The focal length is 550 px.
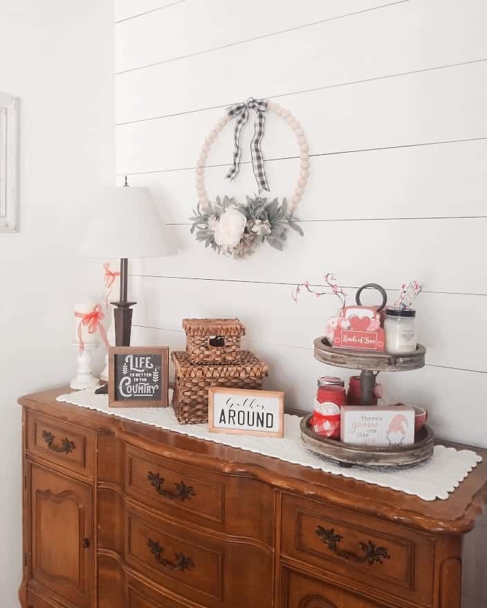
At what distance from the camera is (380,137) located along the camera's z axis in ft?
5.21

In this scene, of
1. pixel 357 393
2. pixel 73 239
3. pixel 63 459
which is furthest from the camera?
pixel 73 239

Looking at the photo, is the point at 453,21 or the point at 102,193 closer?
the point at 453,21

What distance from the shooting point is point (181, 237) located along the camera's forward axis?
6.77ft

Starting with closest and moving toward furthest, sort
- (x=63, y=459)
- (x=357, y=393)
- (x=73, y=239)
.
(x=357, y=393) < (x=63, y=459) < (x=73, y=239)

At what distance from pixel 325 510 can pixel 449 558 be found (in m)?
0.26

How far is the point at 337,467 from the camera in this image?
1.30m

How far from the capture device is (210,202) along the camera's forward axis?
1959mm

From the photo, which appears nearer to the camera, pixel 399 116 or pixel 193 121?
pixel 399 116

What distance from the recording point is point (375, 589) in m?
1.14

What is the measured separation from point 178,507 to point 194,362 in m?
0.41

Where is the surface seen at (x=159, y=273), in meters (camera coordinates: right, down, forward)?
(-0.33, -0.12, 2.15)

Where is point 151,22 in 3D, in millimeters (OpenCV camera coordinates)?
(-351, -1071, 2107)

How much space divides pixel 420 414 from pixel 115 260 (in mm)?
1366

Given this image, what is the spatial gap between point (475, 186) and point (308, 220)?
1.64ft

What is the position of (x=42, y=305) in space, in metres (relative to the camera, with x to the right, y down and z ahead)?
(-0.73, 0.01, 2.01)

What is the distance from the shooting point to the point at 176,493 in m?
1.45

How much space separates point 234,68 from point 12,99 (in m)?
0.76

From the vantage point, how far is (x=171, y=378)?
2.12 meters

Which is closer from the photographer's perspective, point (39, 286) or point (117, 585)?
point (117, 585)

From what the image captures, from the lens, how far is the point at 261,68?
1.81 meters

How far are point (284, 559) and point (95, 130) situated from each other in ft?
5.55

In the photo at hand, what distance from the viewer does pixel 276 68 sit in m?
1.78
